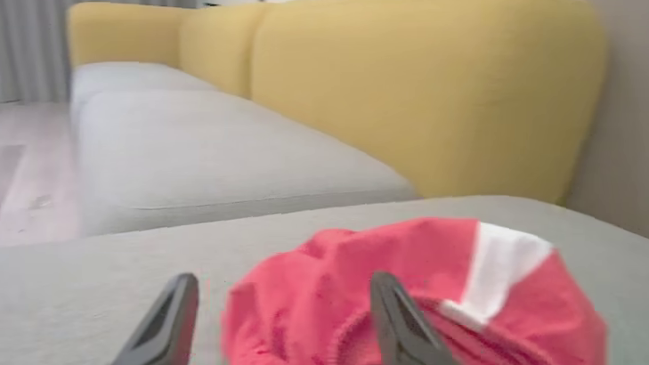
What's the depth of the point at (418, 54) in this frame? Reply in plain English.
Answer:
About 89.3 cm.
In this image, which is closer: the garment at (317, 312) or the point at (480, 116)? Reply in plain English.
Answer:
The garment at (317, 312) is nearer.
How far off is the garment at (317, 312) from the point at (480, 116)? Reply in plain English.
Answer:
Estimated: 66.9 cm.
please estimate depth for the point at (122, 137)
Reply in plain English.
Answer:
Maybe 85.7 cm.
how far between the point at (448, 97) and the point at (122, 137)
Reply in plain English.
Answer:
Just about 62.4 cm.
